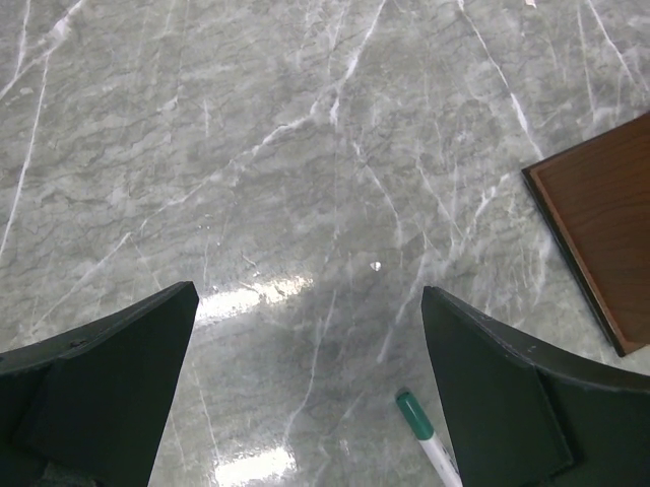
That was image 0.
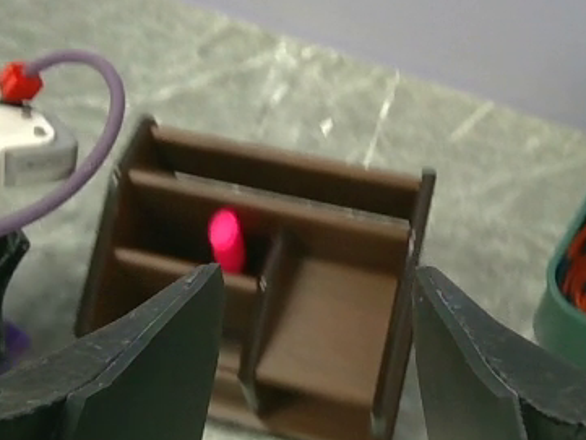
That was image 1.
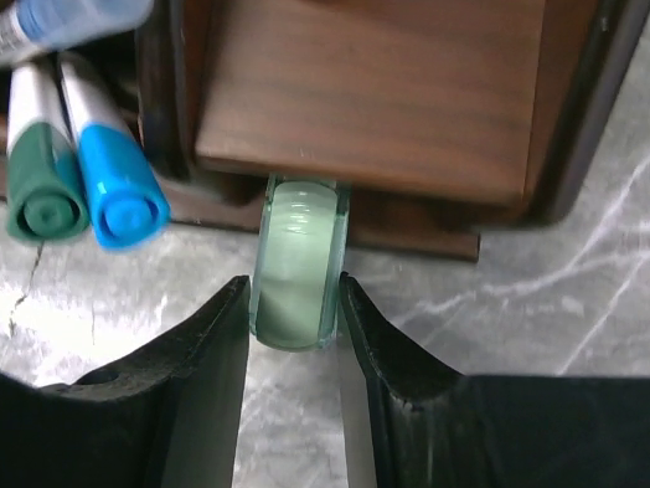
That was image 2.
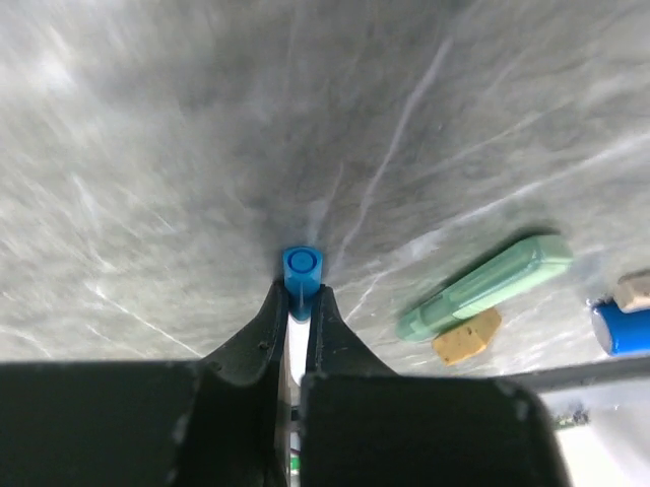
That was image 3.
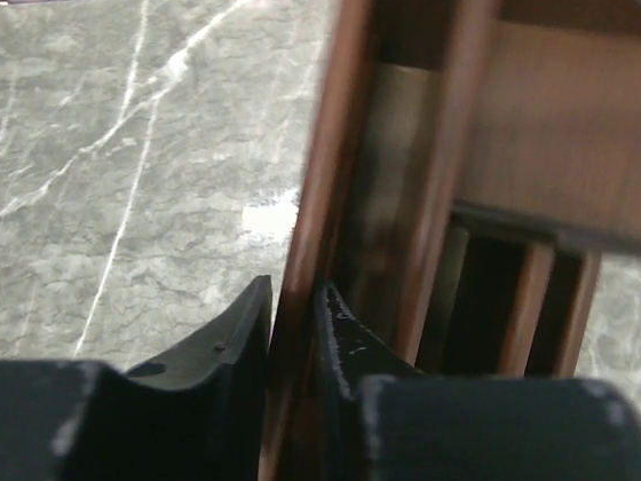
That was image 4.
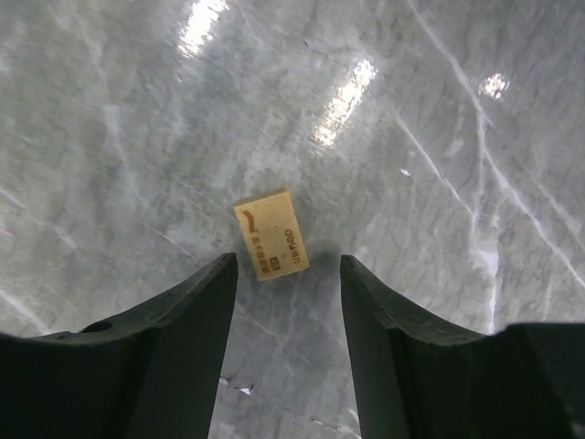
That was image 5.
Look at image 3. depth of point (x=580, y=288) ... 7.7 inches
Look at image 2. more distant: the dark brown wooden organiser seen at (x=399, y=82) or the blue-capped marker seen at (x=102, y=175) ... the dark brown wooden organiser
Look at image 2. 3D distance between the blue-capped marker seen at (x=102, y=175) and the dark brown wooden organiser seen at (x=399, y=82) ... 2.3 inches
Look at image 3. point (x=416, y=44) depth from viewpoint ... 2.9 inches
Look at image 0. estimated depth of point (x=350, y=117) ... 11.8 inches
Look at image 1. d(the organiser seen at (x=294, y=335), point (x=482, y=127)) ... 11.5 inches
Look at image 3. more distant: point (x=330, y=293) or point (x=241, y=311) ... point (x=241, y=311)
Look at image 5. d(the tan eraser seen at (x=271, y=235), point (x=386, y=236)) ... 2.1 inches
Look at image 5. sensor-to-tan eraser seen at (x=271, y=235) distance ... 5.5 inches
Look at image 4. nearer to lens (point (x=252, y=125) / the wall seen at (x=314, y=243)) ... the wall seen at (x=314, y=243)
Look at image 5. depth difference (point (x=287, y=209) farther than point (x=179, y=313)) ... 2.1 inches
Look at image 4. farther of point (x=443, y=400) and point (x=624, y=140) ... point (x=624, y=140)
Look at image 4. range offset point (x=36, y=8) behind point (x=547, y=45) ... 4.9 inches
